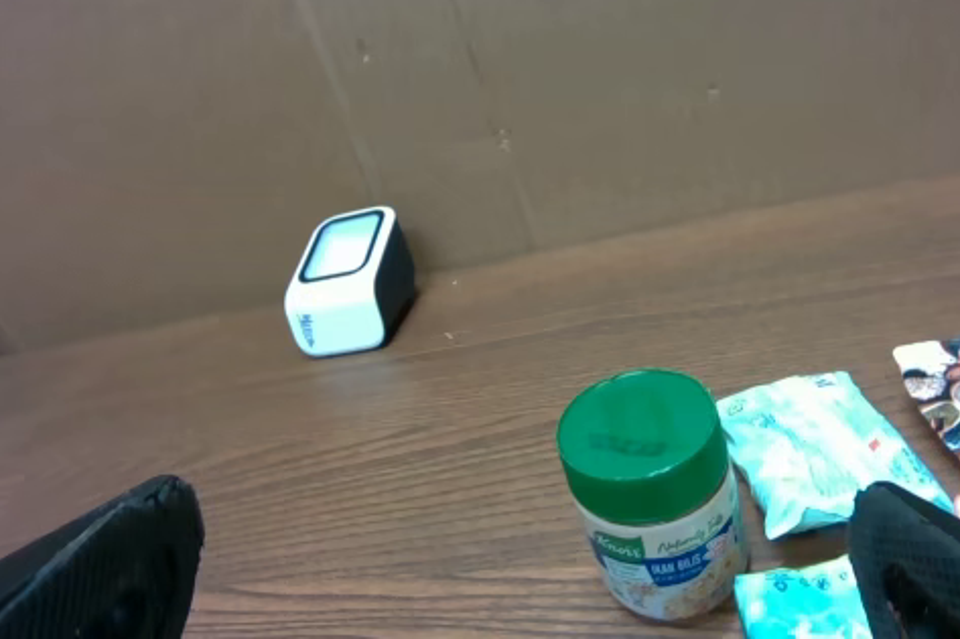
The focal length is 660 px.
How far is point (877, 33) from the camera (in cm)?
51.5
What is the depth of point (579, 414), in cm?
27.7
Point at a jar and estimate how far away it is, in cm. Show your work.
Location: (650, 500)
Endpoints: (583, 517), (733, 473)
Apparent size = sqrt((733 - 583)^2 + (517 - 473)^2) = 156 px
True size ≈ 6.1 cm
Depth = focal length * true size / apparent size = 660 * 6.1 / 156 = 25.8 cm
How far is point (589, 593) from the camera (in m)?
0.297
